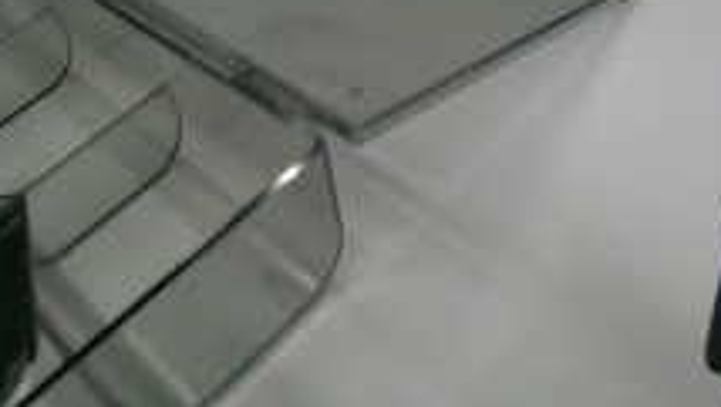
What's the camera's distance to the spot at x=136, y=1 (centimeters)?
Looks like 17.8 cm.
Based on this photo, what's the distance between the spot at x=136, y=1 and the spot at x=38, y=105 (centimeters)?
roughly 6.7 cm
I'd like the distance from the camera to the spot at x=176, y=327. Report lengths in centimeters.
The spot at x=176, y=327 sits about 13.5 cm away.
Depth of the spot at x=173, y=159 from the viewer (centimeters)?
Maybe 20.2 cm.
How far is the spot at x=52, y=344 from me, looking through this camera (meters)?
Around 0.172 m.
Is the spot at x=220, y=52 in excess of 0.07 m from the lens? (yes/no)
Yes
